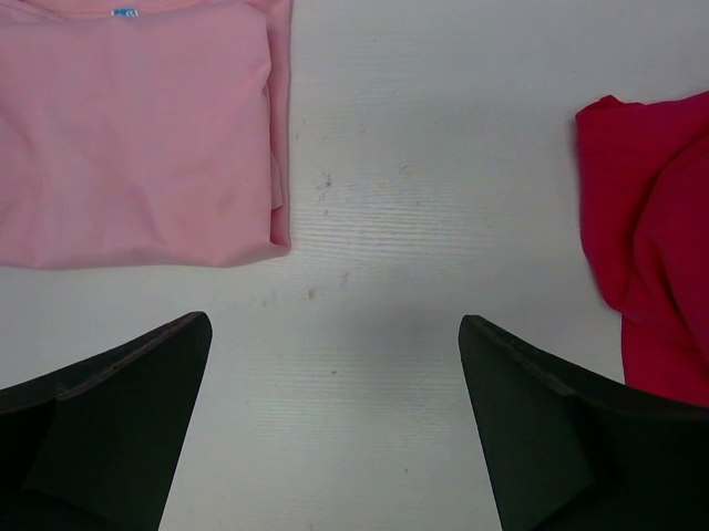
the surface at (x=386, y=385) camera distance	33 cm
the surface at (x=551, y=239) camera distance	31 cm
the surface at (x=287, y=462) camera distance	34 cm
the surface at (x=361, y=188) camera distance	33 cm
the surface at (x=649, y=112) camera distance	28 cm
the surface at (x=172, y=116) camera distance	32 cm
